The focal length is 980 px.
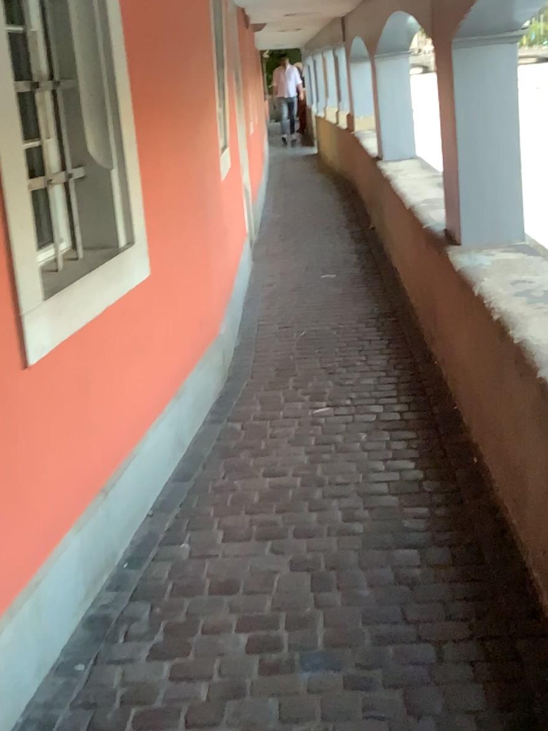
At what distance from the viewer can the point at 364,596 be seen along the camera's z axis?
271 centimetres

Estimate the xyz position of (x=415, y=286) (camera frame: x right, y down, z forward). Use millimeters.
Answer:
(630, -350, 4348)

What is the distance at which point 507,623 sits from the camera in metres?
2.52

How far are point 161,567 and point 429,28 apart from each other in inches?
91.4

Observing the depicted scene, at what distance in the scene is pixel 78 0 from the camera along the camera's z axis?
9.60 feet

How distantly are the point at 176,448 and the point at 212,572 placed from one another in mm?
891

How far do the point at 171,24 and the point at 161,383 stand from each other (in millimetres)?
1425

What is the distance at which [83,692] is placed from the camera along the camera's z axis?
94.5 inches

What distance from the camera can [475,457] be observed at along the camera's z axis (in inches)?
134

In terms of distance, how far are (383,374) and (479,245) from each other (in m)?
0.78

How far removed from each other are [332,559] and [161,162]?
66.4 inches

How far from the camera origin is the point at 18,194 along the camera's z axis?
2.44 metres

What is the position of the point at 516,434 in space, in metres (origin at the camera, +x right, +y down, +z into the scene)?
(0.68, 0.19, 2.77)

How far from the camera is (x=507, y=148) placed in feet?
13.1

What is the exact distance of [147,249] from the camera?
354 centimetres

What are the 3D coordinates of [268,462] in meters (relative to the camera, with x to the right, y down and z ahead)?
(-0.02, 0.35, 3.63)

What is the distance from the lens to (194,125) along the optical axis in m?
4.09
